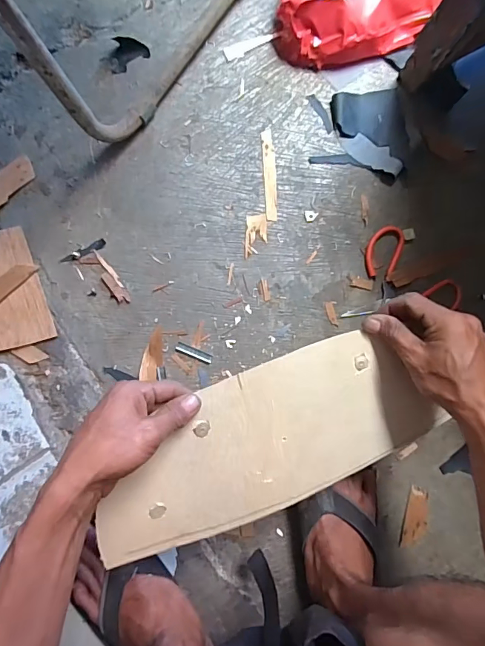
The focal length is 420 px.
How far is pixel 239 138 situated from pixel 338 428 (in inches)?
16.40

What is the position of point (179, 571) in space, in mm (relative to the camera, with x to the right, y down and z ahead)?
(-81, 320, 540)

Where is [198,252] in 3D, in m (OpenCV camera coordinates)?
(-0.061, -0.098, 0.582)

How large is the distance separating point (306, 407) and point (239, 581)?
11.40 inches

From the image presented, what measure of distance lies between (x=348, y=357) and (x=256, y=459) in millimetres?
141

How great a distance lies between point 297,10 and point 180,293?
1.339 ft

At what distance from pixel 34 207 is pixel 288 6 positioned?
0.431 meters

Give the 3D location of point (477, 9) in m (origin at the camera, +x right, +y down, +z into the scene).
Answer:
(0.263, -0.351, 0.471)

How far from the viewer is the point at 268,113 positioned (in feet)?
1.975

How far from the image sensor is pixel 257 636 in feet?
1.335

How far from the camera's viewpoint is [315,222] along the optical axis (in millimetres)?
600

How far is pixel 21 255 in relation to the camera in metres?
0.566

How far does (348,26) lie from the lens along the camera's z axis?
0.569 metres

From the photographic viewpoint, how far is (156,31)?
23.50 inches

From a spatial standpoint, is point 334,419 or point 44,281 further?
point 44,281

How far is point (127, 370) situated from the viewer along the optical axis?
566 mm

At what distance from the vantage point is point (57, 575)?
0.316 metres

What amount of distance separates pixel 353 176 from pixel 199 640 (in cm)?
61.7

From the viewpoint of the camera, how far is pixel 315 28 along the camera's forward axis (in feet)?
1.887

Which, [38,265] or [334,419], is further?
[38,265]

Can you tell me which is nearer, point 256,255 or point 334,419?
point 334,419
